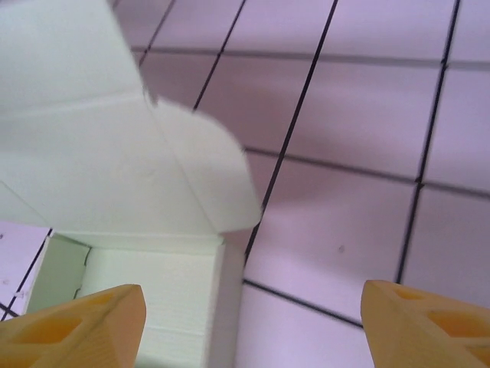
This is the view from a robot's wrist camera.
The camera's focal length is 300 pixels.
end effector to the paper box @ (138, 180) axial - 84mm
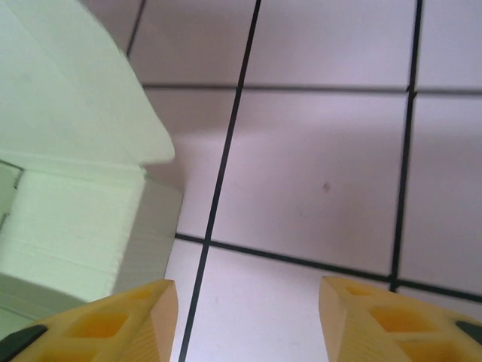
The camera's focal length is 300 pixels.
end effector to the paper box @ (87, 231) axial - 98mm
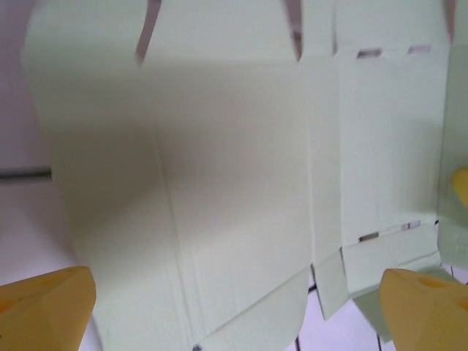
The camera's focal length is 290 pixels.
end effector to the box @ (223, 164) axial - 90mm
